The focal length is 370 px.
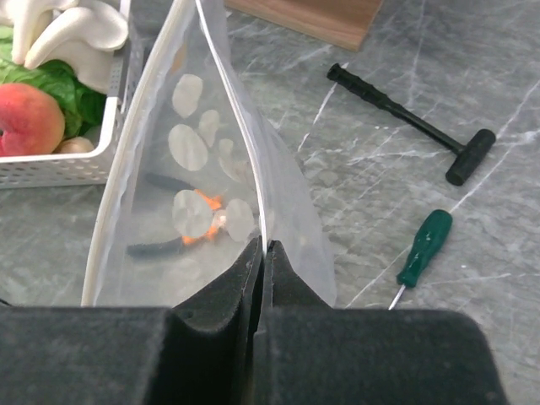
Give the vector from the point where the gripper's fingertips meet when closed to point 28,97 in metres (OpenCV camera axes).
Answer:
(-0.217, -0.113, 0.184)

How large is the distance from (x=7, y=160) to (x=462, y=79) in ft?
1.652

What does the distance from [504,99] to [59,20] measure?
0.487 m

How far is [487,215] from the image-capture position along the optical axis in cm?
38.4

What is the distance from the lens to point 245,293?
3.53 inches

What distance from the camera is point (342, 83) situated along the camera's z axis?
441 millimetres

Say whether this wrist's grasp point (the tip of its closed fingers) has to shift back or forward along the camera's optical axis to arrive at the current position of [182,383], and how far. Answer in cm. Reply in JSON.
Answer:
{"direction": "back", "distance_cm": 10.9}

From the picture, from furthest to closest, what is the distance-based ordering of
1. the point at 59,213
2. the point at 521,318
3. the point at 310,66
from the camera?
the point at 310,66, the point at 59,213, the point at 521,318

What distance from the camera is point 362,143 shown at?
42.0cm

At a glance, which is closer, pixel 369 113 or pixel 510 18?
pixel 369 113

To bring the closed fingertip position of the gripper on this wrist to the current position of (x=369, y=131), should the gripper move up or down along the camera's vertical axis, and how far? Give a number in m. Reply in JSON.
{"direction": "up", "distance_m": 0.101}

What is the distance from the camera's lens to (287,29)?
482mm

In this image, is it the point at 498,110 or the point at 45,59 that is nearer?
the point at 45,59

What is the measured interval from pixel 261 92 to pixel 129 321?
44.1 cm

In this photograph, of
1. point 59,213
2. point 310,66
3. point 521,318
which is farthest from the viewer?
point 310,66

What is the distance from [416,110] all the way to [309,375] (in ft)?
1.493

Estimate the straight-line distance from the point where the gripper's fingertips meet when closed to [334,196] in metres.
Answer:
0.262

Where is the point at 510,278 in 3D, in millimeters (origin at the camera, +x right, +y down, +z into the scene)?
(243, 76, 361)

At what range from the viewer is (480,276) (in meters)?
0.363

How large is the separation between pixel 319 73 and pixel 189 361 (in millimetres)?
456

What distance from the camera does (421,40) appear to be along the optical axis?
46.6cm

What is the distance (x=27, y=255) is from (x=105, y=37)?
0.241 m

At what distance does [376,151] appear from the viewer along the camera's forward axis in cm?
41.6

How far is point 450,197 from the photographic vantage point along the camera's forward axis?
0.393 metres

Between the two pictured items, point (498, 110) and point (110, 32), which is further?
point (498, 110)

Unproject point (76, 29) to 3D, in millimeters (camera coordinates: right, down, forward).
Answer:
(-178, -158, 337)

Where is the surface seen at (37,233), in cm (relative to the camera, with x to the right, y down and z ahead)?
(-25.3, 3.3, 40.2)
